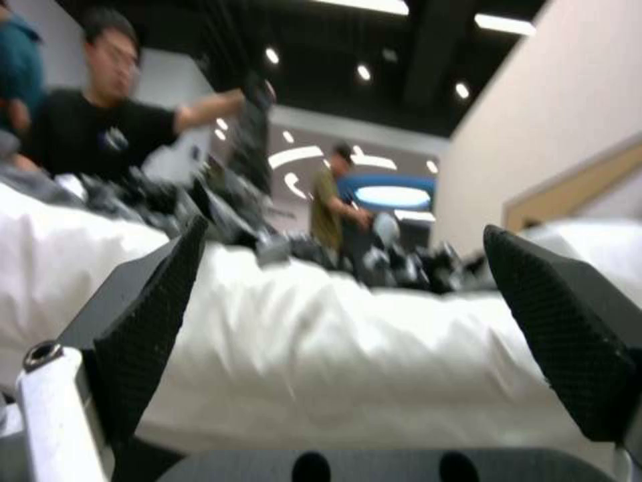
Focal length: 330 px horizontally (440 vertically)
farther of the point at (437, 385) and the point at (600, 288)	point at (437, 385)
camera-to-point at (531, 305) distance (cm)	9.7
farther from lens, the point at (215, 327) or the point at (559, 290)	point at (215, 327)
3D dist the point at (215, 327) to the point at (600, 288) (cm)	42.7
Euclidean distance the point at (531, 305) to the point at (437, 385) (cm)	32.1
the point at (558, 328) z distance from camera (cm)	8.6
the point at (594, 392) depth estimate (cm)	7.6
